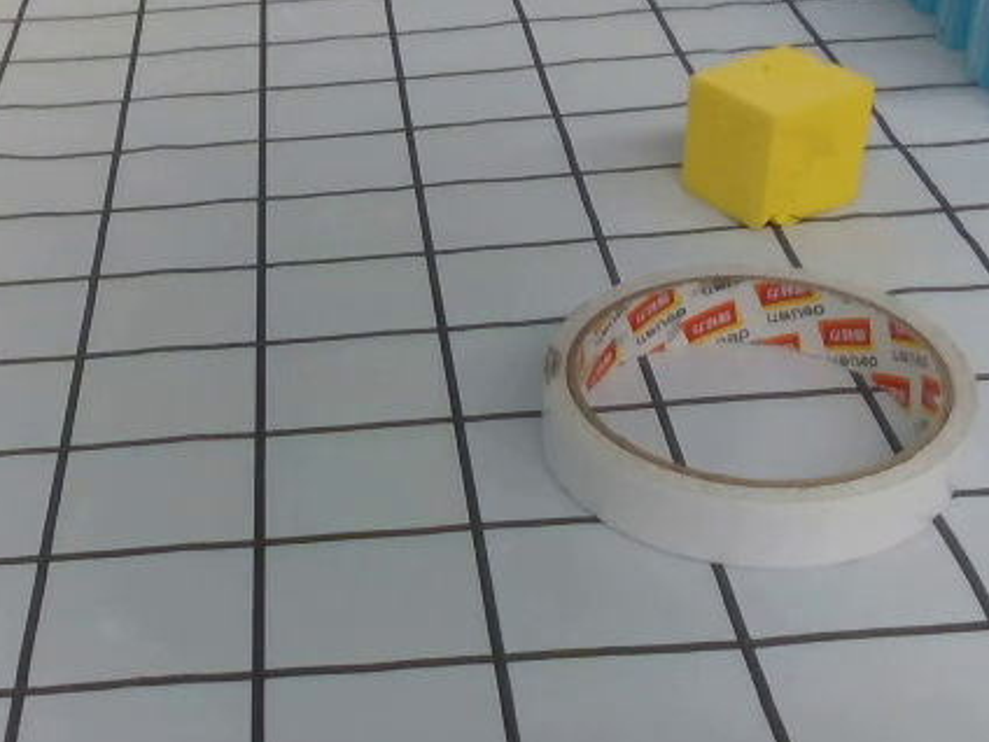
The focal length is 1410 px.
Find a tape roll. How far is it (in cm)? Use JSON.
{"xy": [686, 509], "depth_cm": 31.5}
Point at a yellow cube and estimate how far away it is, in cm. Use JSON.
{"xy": [775, 134], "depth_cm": 40.9}
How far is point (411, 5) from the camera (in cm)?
59.6
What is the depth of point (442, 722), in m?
0.289
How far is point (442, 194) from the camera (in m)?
0.464
